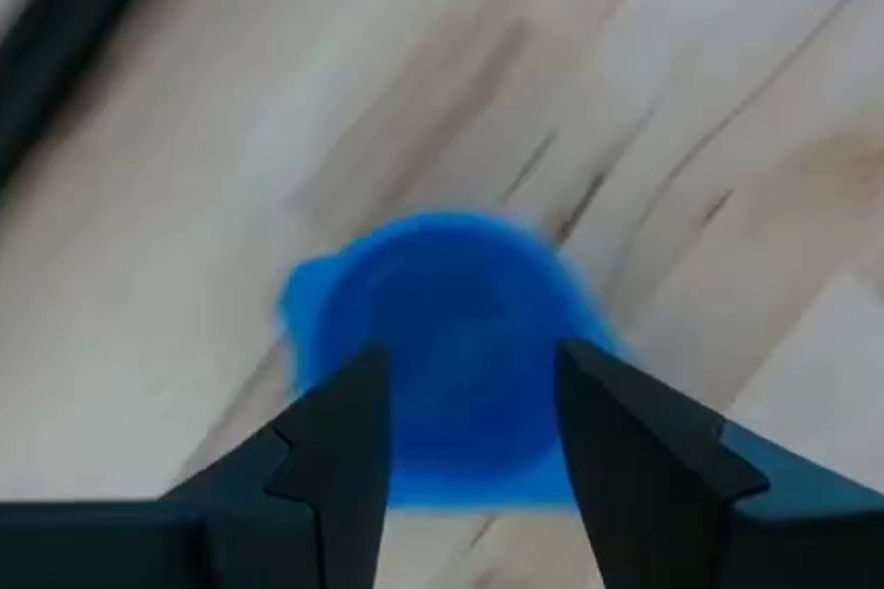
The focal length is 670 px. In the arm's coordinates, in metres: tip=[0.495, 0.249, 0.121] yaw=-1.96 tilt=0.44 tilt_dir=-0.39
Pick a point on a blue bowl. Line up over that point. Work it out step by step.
Blue bowl: at (443, 350)
Where the gripper would land: (450, 351)
Gap right in the picture ≈ -0.002 m
Gap up in the picture ≈ 0.000 m
Picture right, in the arm's axes = (cos(yaw), sin(yaw)) = (cos(-1.96), sin(-1.96)) = (-0.379, -0.925)
Picture up, in the arm's axes = (-sin(yaw), cos(yaw)) = (0.925, -0.379)
Move = gap right · picture right + gap up · picture up = -0.002 · (-0.379, -0.925) + 0.000 · (0.925, -0.379) = (0.001, 0.002) m
Goal = tip + move = (0.495, 0.249) + (0.001, 0.002) = (0.496, 0.251) m
Length of the move = √(0.001² + 0.002²) = 0.002 m
Lined up before moving (within 0.02 m)? 0.002 < 0.02, so yes
